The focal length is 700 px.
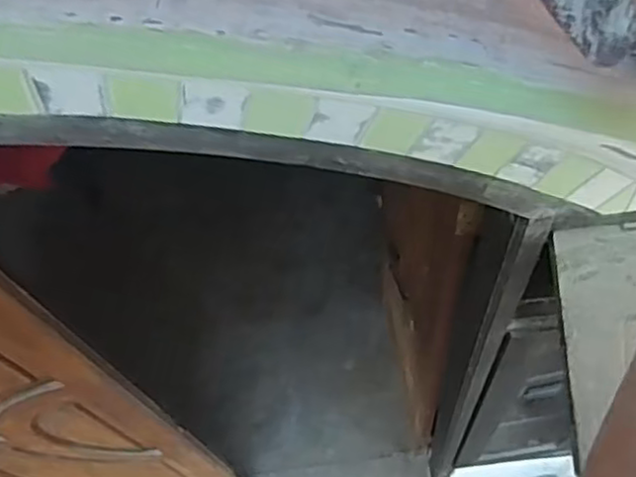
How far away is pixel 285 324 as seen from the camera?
2.92 meters

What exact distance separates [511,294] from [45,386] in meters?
0.95

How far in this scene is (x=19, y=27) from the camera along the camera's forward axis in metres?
0.33

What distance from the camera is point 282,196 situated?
9.505ft

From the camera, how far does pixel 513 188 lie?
2.311ft

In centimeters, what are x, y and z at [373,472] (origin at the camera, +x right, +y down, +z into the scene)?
(22.5, 92.7, 274.3)

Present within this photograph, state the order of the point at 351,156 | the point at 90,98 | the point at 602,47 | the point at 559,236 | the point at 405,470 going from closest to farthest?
1. the point at 602,47
2. the point at 90,98
3. the point at 351,156
4. the point at 559,236
5. the point at 405,470

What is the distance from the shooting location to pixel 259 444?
9.318 feet

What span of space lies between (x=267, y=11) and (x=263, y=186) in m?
2.56

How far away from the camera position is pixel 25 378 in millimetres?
1380

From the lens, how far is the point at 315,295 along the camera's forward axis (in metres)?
2.91

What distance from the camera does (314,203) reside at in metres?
2.89

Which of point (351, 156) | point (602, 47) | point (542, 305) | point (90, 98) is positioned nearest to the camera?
point (602, 47)

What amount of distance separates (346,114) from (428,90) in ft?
0.63

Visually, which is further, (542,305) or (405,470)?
(405,470)

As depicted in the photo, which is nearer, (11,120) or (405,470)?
(11,120)

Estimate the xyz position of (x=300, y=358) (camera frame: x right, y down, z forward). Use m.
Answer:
(-0.067, 0.498, 2.891)

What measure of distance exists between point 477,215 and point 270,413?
203.7 cm

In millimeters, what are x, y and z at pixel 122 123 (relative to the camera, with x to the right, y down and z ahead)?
(-156, -93, 576)

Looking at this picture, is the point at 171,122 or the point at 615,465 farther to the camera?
the point at 171,122

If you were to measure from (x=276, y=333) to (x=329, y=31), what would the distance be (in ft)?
8.57

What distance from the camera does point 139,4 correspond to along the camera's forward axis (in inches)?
13.53

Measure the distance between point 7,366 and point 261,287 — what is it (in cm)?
166.3
